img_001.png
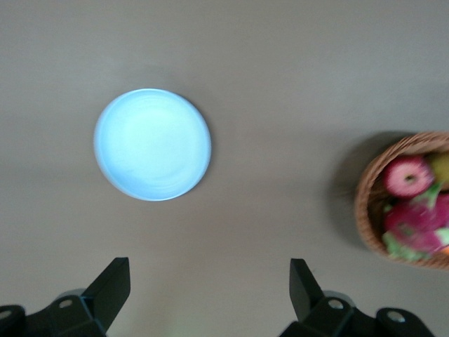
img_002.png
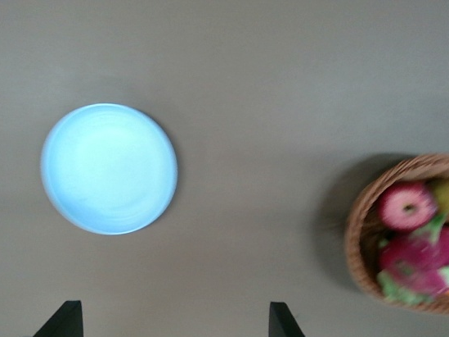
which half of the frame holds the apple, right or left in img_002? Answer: Right
